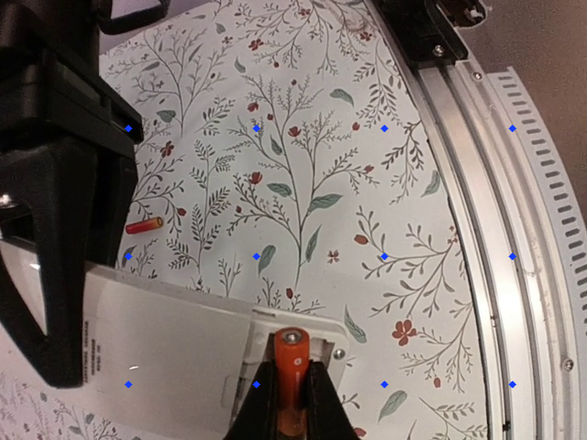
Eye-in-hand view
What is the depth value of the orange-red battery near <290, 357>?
81 millimetres.
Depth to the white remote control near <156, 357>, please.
84 millimetres.
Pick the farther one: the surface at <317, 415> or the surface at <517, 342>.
The surface at <517, 342>.
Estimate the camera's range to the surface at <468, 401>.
183 millimetres.
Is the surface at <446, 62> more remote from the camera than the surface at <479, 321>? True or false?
True.
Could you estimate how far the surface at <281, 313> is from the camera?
99 millimetres.
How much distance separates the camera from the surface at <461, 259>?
217 millimetres.
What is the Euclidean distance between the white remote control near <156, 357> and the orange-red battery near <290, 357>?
42 millimetres.
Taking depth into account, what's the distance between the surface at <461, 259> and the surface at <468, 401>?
113 millimetres.
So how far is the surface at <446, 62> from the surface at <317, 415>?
319 millimetres.
